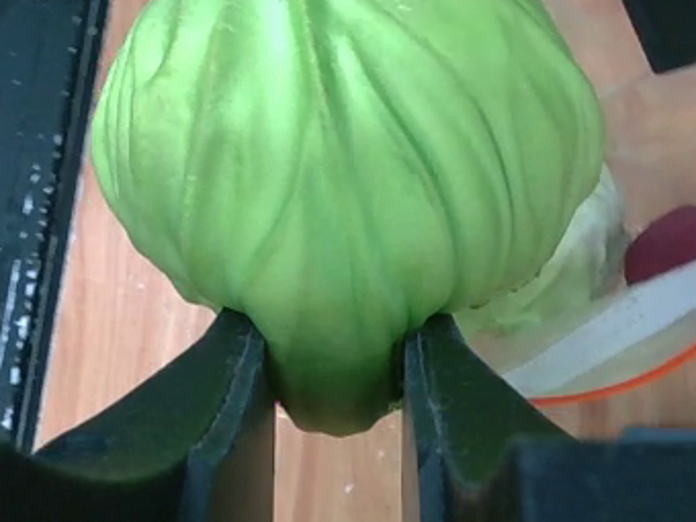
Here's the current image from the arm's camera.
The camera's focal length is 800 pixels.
As for the spot at (529, 1) and the spot at (105, 56), the farther away is the spot at (105, 56).
The image puts the spot at (371, 140) at a depth of 0.106 m.
Of the two, the spot at (631, 72) and the spot at (422, 308), the one nearest the camera is the spot at (422, 308).
From where the picture was taken, the spot at (105, 232) is about 0.405 m away.
